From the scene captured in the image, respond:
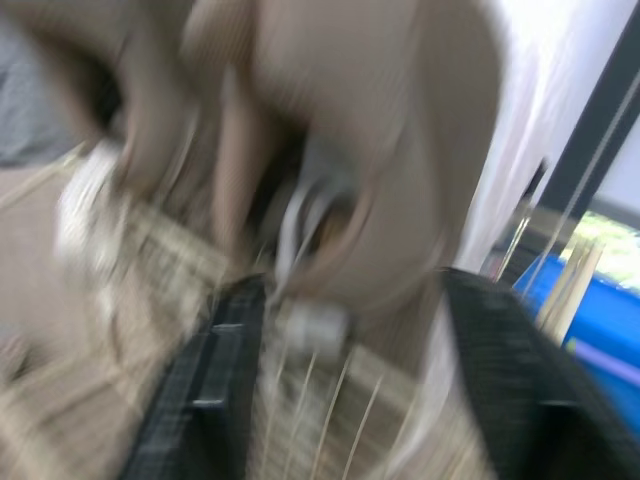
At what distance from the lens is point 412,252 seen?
106mm

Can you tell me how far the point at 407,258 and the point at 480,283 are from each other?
21 mm

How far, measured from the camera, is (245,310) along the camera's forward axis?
8.4 cm

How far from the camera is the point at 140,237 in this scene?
182 mm

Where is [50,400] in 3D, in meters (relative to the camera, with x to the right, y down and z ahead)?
(-0.188, 0.109, 0.269)

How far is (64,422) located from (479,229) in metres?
0.298

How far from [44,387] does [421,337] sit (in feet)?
0.914

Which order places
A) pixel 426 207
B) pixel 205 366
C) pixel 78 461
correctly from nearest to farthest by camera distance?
pixel 205 366
pixel 426 207
pixel 78 461

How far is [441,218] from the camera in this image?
0.340 ft

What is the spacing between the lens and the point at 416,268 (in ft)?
0.355

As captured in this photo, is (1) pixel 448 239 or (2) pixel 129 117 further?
(2) pixel 129 117

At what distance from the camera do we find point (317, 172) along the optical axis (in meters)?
0.128

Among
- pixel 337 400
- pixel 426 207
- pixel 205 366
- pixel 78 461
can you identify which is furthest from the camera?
pixel 78 461

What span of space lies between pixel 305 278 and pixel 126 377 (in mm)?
247

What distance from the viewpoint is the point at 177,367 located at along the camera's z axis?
0.230 feet

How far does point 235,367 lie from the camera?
0.225ft

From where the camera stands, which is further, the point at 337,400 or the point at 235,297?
the point at 337,400

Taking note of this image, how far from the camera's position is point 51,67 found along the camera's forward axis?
16.9 centimetres

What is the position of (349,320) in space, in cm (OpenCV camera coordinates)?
(0.9, 2.4, 12.2)

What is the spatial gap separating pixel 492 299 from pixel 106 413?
0.291m

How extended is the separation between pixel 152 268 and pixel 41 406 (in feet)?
0.552

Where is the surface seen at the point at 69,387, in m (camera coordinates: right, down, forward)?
(-0.180, 0.103, 0.277)
